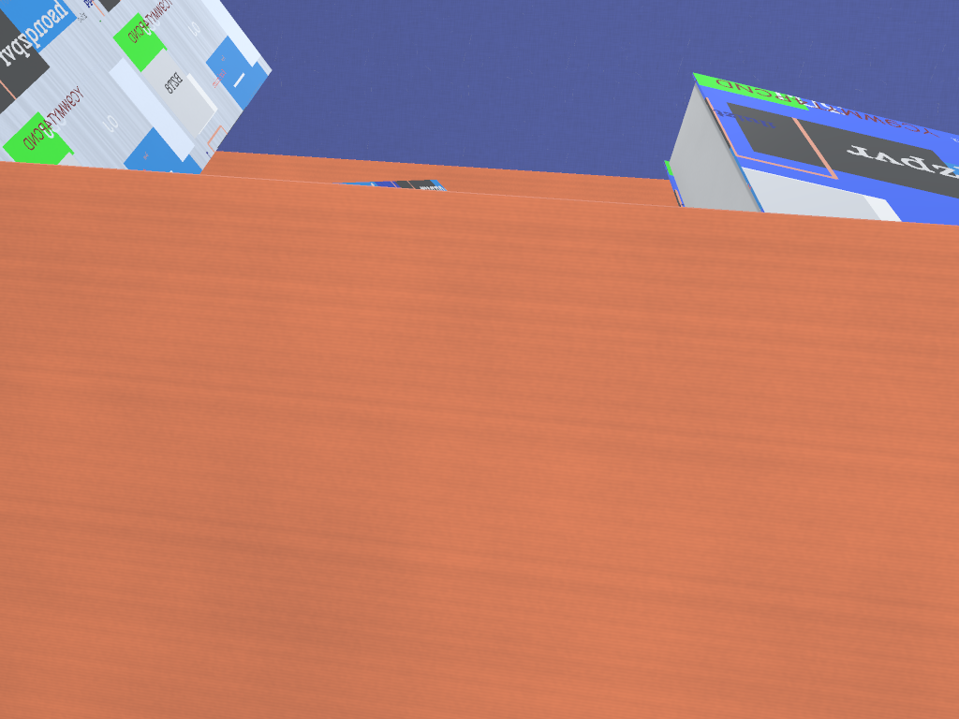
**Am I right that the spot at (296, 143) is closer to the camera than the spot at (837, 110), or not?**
No.

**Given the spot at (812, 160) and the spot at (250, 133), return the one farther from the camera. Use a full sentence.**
From the camera's viewpoint, the farther of the spot at (812, 160) and the spot at (250, 133) is the spot at (250, 133).

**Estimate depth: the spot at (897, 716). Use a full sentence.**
Along the camera's viewing axis, the spot at (897, 716) is 15.9 cm out.

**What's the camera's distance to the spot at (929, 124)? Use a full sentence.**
The distance from the camera to the spot at (929, 124) comes out to 291.0 cm.

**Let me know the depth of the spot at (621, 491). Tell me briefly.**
The depth at the spot at (621, 491) is 16.1 cm.

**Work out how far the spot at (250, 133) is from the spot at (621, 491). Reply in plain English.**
Straight-line distance, the spot at (250, 133) to the spot at (621, 491): 368.0 cm.

